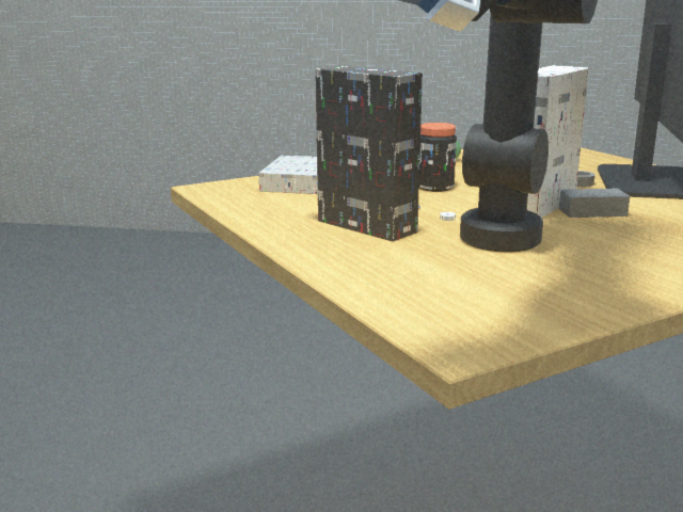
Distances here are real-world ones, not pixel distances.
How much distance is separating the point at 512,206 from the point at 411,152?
15.9cm

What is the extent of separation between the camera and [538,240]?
3.456 feet

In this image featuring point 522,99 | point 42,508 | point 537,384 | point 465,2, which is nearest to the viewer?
point 465,2

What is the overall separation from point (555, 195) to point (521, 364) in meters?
0.544

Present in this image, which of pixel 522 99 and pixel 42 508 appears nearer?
pixel 522 99

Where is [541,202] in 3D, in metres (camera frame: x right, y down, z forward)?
(0.309, -0.083, 1.178)

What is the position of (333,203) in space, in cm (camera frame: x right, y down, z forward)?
(-1.2, -7.9, 114.7)

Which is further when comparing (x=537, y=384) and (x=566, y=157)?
(x=537, y=384)

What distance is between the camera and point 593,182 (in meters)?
1.381

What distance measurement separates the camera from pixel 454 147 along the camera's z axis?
132.7cm

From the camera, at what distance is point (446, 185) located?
1.339 metres

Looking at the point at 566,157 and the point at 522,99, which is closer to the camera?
the point at 522,99

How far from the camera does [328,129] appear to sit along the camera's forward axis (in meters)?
1.117

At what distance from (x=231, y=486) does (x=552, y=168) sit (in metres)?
1.238

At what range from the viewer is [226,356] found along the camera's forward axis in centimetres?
266.4

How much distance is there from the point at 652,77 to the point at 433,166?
0.406 metres

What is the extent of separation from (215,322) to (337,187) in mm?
1899

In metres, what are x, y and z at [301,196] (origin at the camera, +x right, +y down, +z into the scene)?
(-0.069, -0.102, 1.320)

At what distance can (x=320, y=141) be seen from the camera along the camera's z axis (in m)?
1.133

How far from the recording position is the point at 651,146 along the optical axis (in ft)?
4.425

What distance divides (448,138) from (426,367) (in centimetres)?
66.8

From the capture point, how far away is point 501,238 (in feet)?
3.382

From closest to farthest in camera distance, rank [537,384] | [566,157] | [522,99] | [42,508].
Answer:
[522,99] < [566,157] < [42,508] < [537,384]
